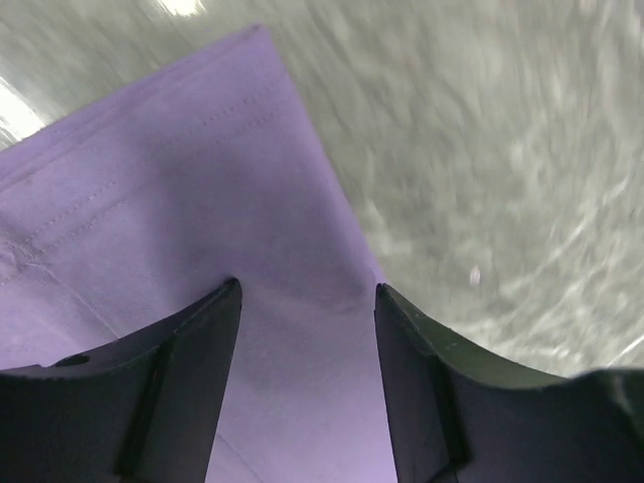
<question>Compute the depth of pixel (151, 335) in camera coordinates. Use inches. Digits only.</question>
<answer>3.6</answer>
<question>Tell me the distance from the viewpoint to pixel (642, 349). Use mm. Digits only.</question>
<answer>269</answer>
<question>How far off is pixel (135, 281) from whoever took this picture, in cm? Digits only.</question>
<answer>13.7</answer>
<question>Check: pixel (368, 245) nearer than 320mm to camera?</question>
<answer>Yes.</answer>
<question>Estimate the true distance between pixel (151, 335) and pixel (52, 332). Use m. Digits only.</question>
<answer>0.070</answer>
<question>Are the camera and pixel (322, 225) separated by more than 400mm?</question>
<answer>No.</answer>
